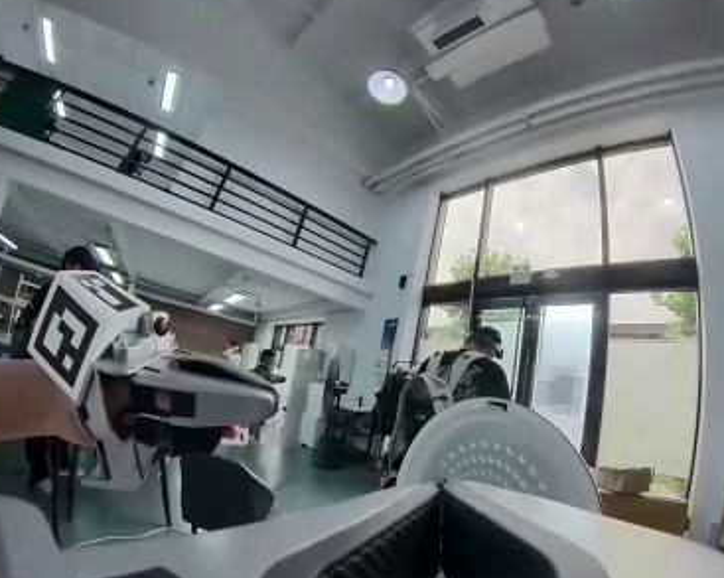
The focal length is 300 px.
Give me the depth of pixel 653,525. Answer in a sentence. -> The distance from the camera to pixel 653,525 comes out to 0.69m.
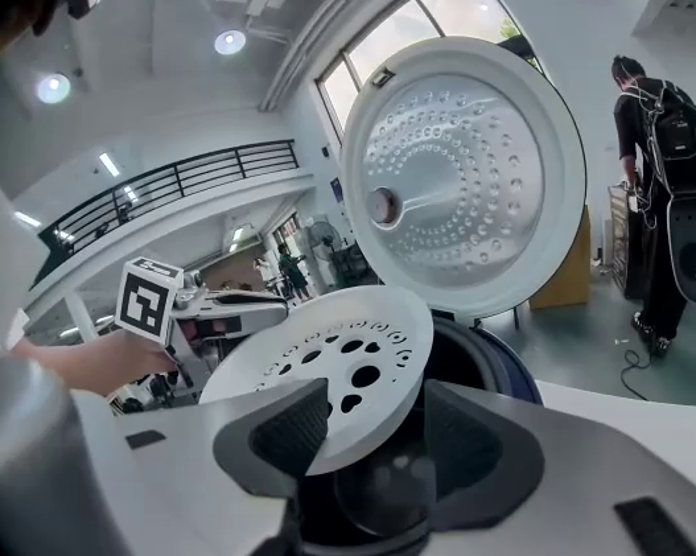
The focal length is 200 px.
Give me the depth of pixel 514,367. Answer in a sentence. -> The distance from the camera to pixel 514,367 comes out to 0.10m.
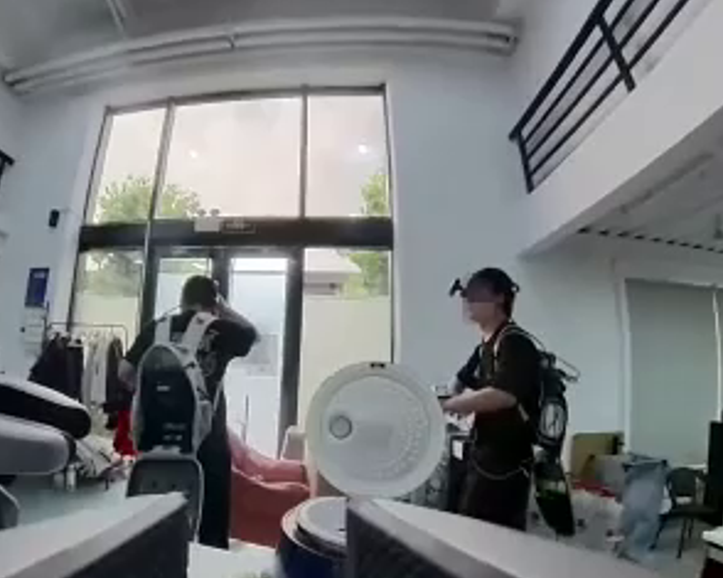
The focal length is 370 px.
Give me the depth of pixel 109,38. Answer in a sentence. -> The distance from the camera to pixel 109,38 comes out to 3.29m.
